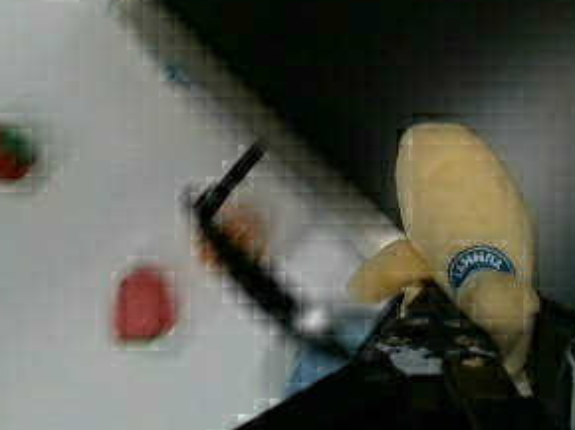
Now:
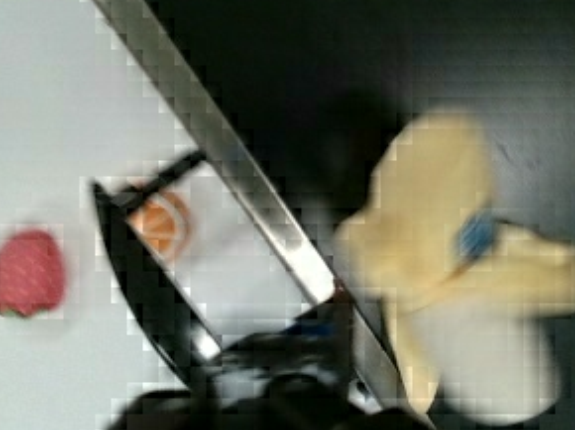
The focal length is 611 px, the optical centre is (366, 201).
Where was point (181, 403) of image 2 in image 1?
on the gripper
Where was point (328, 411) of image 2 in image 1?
on the gripper
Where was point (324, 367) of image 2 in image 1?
on the gripper
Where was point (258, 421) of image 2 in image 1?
on the gripper
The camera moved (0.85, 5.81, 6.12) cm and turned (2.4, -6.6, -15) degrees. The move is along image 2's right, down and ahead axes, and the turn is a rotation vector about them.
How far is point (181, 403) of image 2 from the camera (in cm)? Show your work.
Match in image 1: it moves with the camera, so can't triangulate
Depth by eye ≈ 9.8 cm
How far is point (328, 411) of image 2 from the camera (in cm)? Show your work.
Match in image 1: it moves with the camera, so can't triangulate
Depth by eye ≈ 9.7 cm
